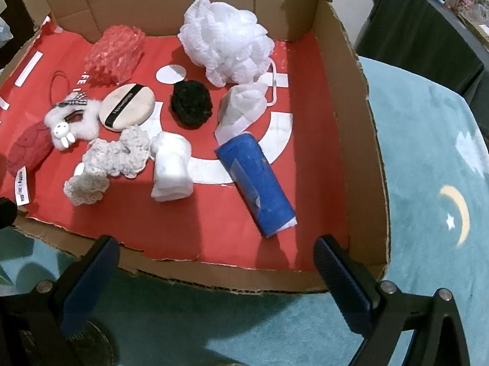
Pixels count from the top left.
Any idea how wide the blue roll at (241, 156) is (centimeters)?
2.6 centimeters.
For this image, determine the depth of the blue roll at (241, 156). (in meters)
0.168 meters.
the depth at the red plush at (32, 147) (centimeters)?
17.2 centimeters.
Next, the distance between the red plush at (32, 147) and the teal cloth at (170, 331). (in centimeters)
19.4 centimeters.
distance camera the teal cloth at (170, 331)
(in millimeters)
132 millimeters.
